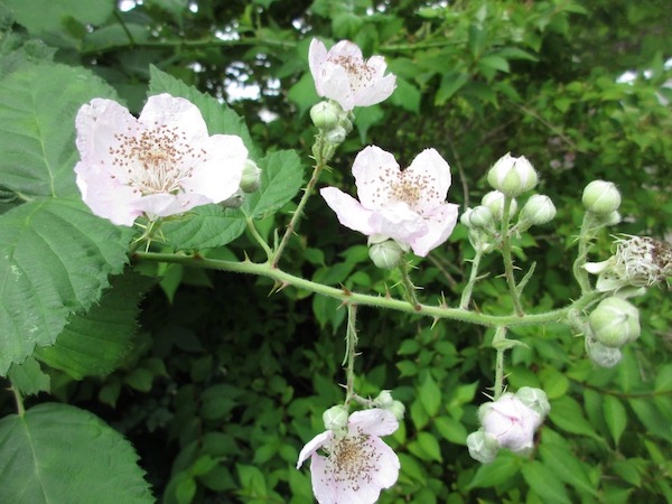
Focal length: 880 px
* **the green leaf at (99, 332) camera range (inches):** 6.4
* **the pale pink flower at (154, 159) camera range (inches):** 5.7
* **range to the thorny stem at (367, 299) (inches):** 5.9
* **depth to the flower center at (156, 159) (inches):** 5.7
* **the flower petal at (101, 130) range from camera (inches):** 5.5
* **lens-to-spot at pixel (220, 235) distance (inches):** 6.2
